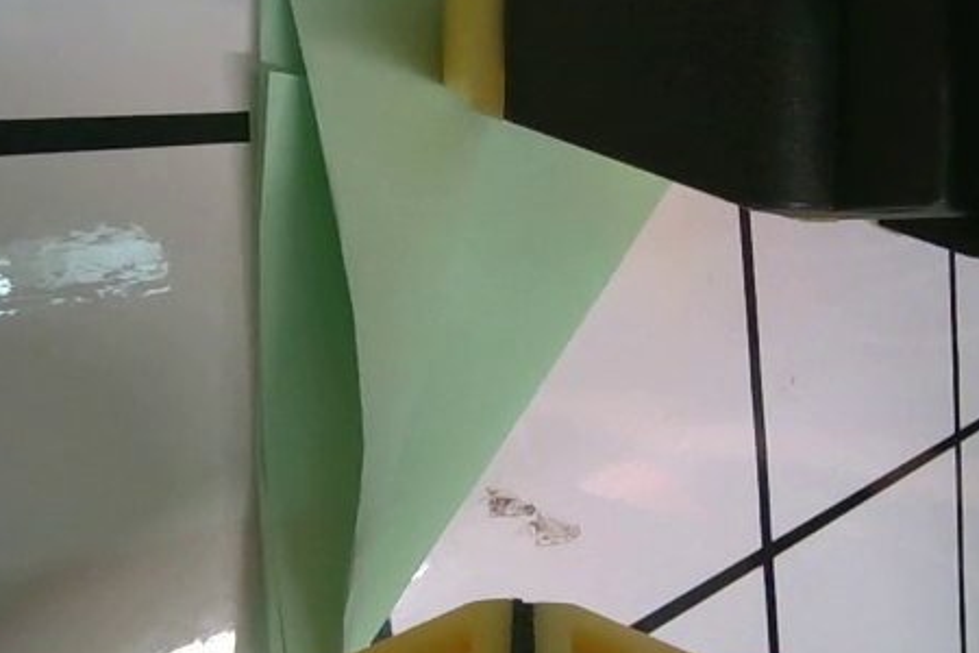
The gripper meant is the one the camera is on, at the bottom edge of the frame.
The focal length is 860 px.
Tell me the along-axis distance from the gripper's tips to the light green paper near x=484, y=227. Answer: ~6 centimeters
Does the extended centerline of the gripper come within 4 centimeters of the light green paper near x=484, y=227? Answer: Yep
